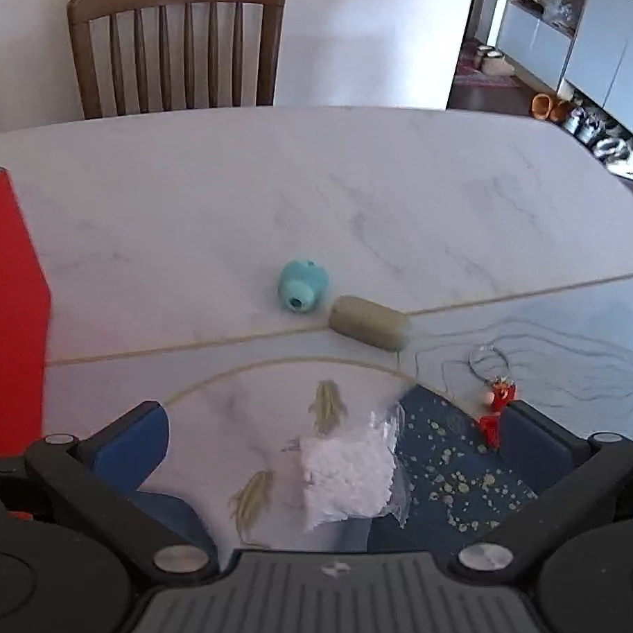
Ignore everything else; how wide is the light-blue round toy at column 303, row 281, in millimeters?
30 millimeters.

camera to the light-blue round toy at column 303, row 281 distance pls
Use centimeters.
33.6 centimeters.

